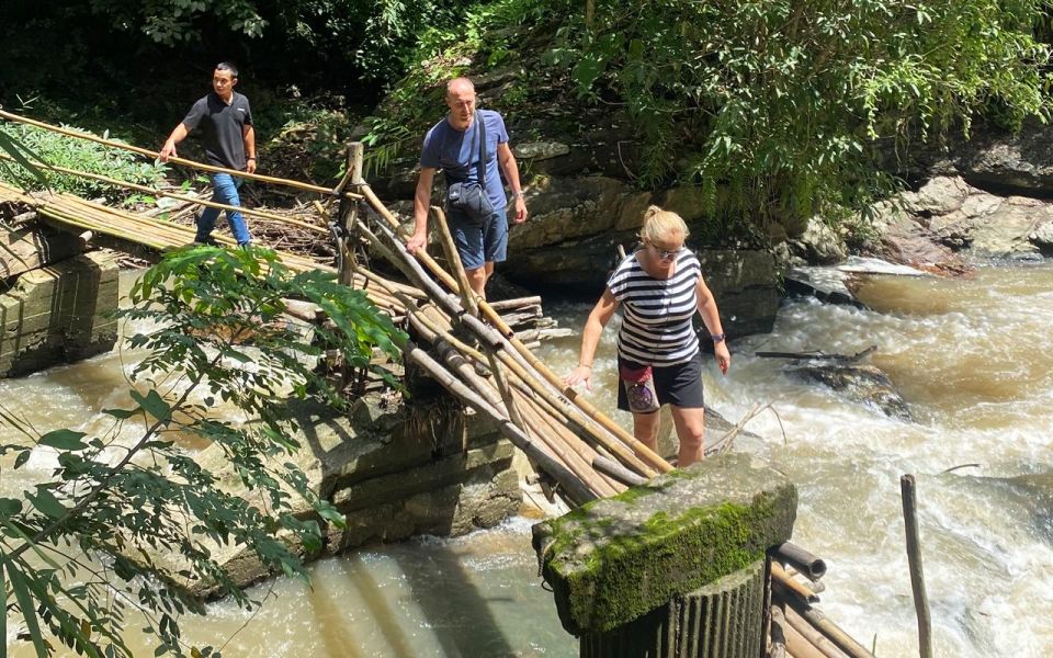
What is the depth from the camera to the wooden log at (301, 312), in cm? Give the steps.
Edges: (284, 305), (325, 317)
Actual size across the line of sight ≈ 22.2 cm
Size in pixels = √((325 - 284)² + (317 - 305)²) = 43 px
Focal length ≈ 970 px
Depth = focal length × actual size / size in pixels = 970 × 22.2 / 43 = 500.8 cm
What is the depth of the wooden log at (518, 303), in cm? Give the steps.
Edges: (491, 307), (541, 299)
Actual size across the line of sight ≈ 27.8 cm
Size in pixels = √((541 - 491)² + (307 - 299)²) = 51 px
Depth = focal length × actual size / size in pixels = 970 × 27.8 / 51 = 528.7 cm
